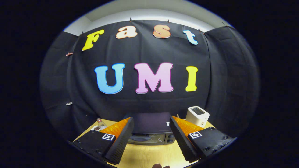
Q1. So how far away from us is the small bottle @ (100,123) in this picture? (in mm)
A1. 344 millimetres

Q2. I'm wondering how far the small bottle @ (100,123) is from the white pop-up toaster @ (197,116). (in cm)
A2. 67.4 centimetres

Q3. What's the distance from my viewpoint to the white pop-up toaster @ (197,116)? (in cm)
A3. 42.2 centimetres

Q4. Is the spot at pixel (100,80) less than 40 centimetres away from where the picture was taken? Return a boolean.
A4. false

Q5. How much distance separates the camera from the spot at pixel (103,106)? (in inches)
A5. 26.0 inches

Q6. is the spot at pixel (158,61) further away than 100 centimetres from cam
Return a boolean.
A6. false

